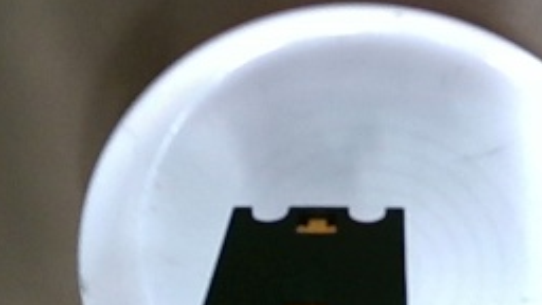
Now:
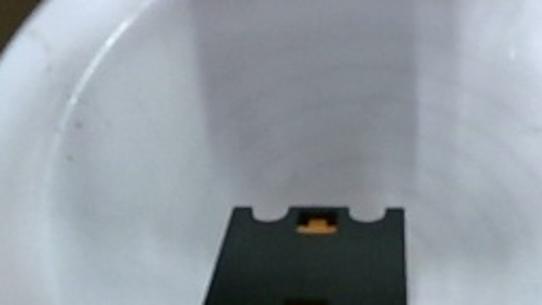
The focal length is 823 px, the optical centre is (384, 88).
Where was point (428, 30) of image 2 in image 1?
[388, 98]
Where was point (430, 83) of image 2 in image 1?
[394, 134]
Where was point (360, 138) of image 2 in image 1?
[351, 176]
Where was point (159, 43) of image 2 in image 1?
[210, 124]
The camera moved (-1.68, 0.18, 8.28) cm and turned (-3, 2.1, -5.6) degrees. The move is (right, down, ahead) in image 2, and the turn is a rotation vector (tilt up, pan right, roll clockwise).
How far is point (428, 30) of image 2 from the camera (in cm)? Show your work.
In image 1: (388, 98)
Lens distortion: small
Without the rotation = (388, 98) rotated by (3, -2.1, 5.6) degrees = (359, 54)
Parallax in x = 359 - 428 = -69 px
Pixels from centre = 359 - 384 = -25 px
Depth = (focal length × move right - pixels from centre × move ahead) / parallax = (823 × (-1.68) - (-25) × 8.28) / (-69) = (-1382.64 - (-207)) / (-69) = -1175.64 / (-69) = 17.0 cm
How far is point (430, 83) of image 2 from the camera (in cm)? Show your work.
In image 1: (394, 134)
Lens distortion: small
Without the rotation = (394, 134) rotated by (3, -2.1, 5.6) degrees = (361, 90)
Parallax in x = 361 - 430 = -69 px
Pixels from centre = 361 - 384 = -23 px
Depth = (focal length × move right - pixels from centre × move ahead) / parallax = (823 × (-1.68) - (-23) × 8.28) / (-69) = (-1382.64 - (-190.44)) / (-69) = -1192.2 / (-69) = 17.3 cm
